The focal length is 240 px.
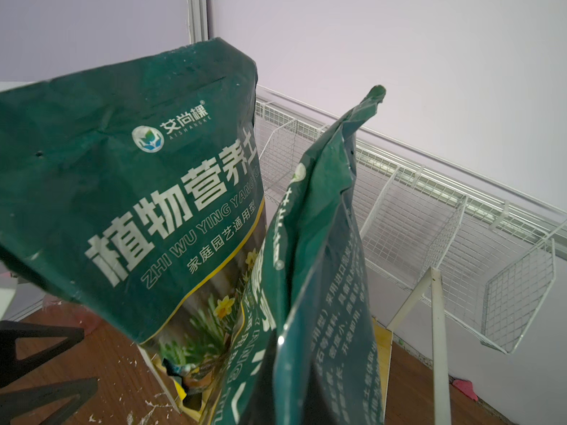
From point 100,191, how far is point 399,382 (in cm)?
64.2

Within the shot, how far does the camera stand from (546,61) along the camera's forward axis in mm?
275

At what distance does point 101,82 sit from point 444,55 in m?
0.408

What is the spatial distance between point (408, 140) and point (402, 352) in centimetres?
46.5

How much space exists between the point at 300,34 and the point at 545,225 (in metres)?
0.485

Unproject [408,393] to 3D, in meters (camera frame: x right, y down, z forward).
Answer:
(0.265, 0.358, 0.524)

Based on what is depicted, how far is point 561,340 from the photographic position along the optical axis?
1.350 feet

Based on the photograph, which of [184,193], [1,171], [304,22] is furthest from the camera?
[304,22]

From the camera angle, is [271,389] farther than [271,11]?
No

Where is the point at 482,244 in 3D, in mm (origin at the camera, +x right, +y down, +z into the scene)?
(347, 51, 424)

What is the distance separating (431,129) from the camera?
1.252 ft

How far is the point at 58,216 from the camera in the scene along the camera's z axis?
0.414 feet

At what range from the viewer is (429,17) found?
330 millimetres

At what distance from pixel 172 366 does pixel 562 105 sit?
19.24 inches

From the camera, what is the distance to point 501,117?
0.319 meters

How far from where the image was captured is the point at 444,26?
12.73 inches

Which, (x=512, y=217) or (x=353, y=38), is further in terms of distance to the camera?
(x=353, y=38)

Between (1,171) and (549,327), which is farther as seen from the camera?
(549,327)

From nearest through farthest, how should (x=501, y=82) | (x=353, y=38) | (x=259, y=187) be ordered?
1. (x=259, y=187)
2. (x=501, y=82)
3. (x=353, y=38)

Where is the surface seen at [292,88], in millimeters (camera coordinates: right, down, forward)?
(19, -251, 518)

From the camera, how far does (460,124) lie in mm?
354

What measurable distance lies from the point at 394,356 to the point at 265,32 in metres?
0.737

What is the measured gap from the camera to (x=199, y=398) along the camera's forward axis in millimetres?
278
